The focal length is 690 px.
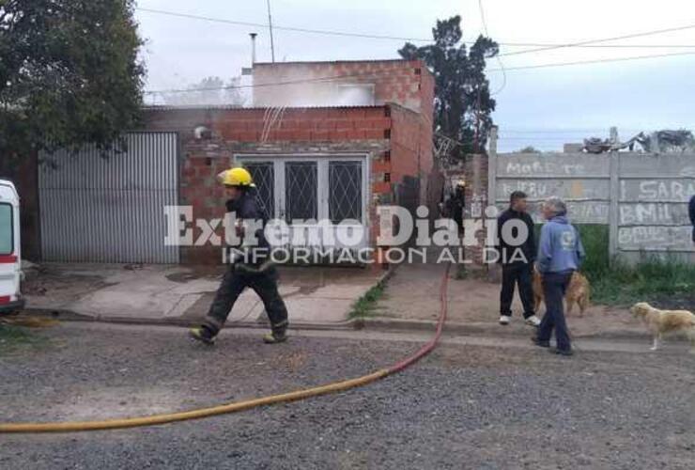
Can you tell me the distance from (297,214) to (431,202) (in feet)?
34.6

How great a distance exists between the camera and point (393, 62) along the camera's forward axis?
2050 cm

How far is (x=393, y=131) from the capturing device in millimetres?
12508

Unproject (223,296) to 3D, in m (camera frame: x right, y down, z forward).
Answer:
(-1.34, 0.67, 7.51)

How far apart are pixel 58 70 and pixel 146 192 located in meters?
2.86

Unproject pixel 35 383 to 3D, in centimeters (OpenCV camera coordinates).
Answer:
(-276, 131, 611)

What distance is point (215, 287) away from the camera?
1067 centimetres

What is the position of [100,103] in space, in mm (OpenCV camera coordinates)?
(-3784, -2004, 10555)

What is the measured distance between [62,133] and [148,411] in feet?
19.9

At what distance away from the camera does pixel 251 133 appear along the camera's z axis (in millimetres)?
12297

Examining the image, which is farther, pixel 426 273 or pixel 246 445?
pixel 426 273

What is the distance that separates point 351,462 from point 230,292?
11.6ft

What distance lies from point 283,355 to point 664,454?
3809 millimetres

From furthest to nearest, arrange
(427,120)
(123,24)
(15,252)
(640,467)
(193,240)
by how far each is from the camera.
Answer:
(427,120) > (193,240) > (123,24) > (15,252) > (640,467)

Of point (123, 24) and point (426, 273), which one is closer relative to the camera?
point (123, 24)

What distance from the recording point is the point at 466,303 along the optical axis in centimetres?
980

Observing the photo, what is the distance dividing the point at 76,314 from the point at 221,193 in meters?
3.83

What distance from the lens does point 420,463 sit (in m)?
4.34

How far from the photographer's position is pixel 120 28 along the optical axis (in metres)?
10.5

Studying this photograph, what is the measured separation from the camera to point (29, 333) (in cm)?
830

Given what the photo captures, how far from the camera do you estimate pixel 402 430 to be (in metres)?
4.91

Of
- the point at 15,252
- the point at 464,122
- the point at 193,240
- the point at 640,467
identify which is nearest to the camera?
the point at 640,467

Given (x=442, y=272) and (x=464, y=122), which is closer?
(x=442, y=272)
